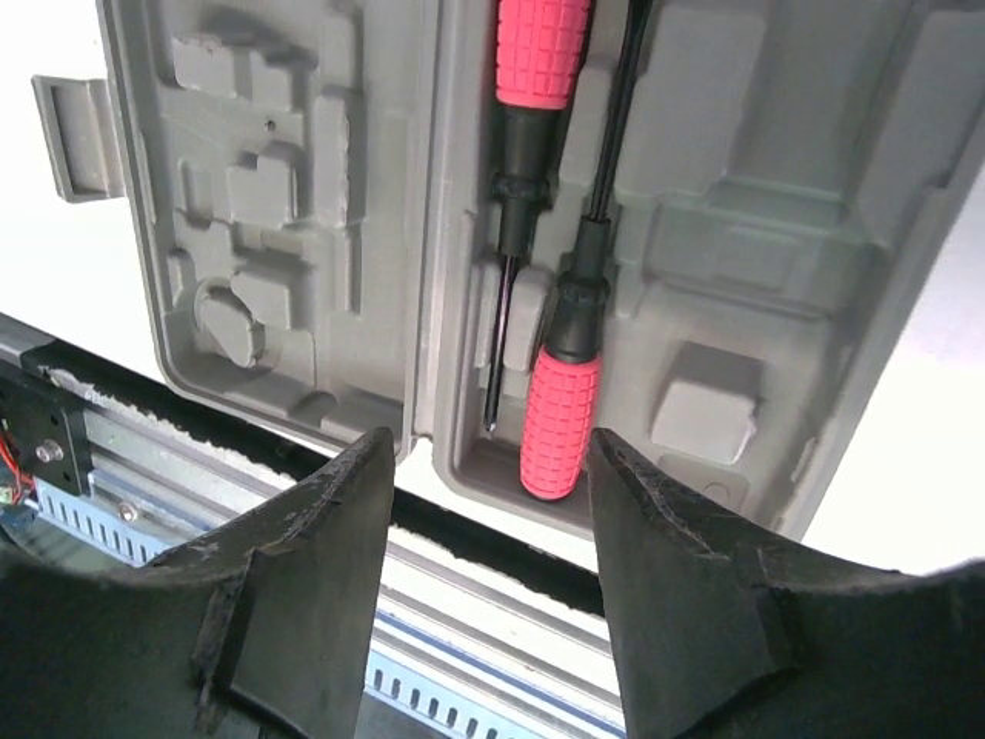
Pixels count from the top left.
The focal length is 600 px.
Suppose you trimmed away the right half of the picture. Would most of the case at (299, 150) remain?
yes
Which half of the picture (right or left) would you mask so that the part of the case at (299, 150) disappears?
left
